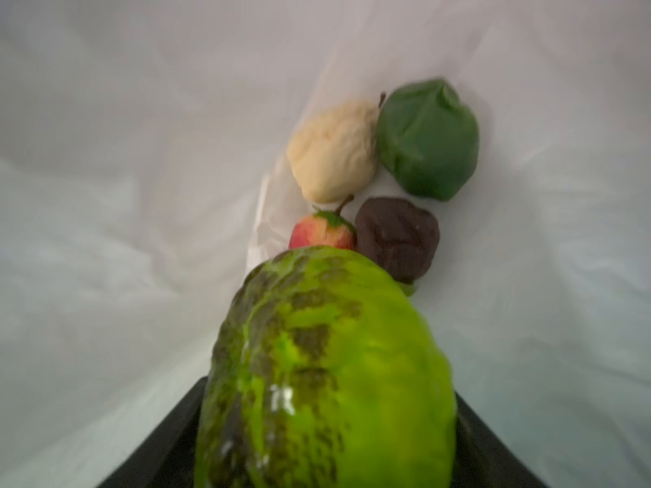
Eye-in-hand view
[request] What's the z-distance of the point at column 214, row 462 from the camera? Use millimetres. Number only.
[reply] 61
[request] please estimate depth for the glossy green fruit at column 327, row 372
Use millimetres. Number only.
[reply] 63
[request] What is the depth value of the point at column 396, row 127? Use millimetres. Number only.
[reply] 186
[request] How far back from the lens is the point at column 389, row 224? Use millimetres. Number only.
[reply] 173
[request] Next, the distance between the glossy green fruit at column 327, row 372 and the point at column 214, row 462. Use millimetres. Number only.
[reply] 31
